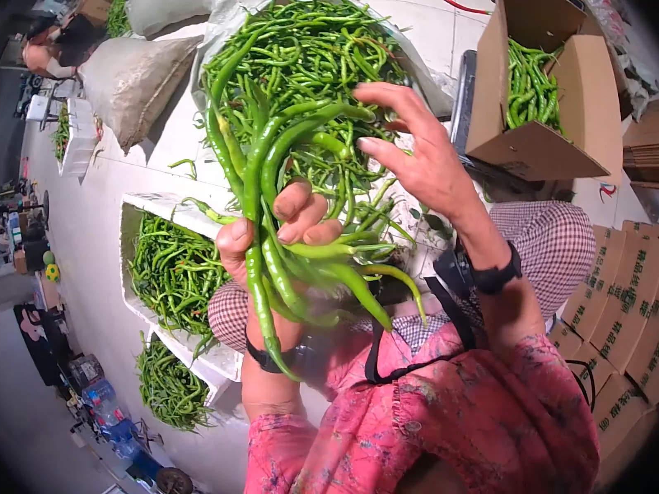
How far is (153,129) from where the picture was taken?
848mm

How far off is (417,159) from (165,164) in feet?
3.32

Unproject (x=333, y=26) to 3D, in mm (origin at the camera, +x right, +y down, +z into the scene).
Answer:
(17, -551, 453)

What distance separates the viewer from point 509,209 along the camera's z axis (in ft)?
1.38

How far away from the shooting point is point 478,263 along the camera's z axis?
235 mm

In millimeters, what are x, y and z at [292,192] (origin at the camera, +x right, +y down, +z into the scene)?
(-26, -39, 178)

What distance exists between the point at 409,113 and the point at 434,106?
463 millimetres

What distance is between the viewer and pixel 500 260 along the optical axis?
22.1 centimetres

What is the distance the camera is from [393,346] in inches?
14.58

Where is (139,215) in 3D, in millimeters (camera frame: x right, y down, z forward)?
(-688, -107, 725)

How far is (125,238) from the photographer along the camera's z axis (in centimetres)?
68.2

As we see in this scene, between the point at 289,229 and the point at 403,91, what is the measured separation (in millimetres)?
158

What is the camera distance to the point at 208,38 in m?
0.53

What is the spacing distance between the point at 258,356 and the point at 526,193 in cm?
72.2

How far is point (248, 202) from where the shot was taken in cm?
18.1

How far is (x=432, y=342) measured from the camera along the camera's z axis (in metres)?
0.34

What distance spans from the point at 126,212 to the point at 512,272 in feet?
3.28
